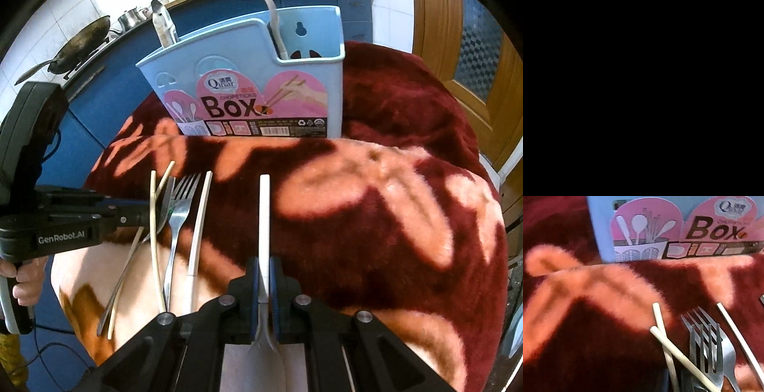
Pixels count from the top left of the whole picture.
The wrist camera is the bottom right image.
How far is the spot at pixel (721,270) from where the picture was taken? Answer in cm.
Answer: 15.6 centimetres.
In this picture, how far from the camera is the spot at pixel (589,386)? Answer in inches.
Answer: 4.3 inches.
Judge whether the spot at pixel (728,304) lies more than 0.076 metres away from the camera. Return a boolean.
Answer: True
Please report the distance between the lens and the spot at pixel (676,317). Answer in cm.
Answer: 13.3 centimetres.
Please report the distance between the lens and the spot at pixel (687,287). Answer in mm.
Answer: 146 millimetres.
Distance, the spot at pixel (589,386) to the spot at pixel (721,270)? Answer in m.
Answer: 0.147 metres.
